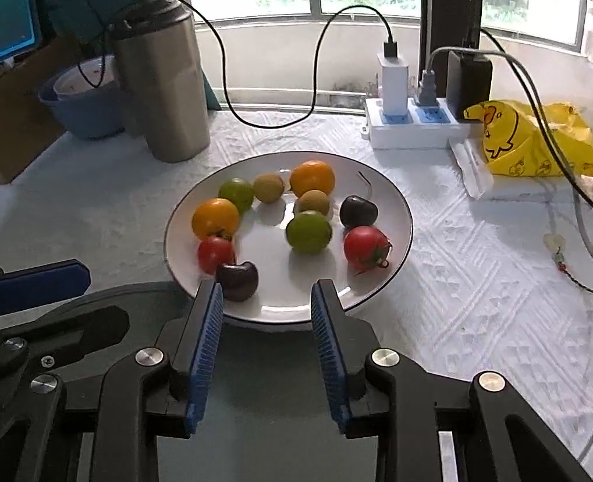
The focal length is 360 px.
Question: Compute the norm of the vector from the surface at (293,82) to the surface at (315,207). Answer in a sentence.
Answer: The distance from the surface at (293,82) to the surface at (315,207) is 1754 mm.

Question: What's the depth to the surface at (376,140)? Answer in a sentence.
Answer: The scene depth at the surface at (376,140) is 352 mm.

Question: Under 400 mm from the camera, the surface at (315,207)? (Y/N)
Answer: Y

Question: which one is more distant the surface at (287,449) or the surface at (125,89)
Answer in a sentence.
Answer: Of the surface at (287,449) and the surface at (125,89), the one sitting further away is the surface at (125,89).

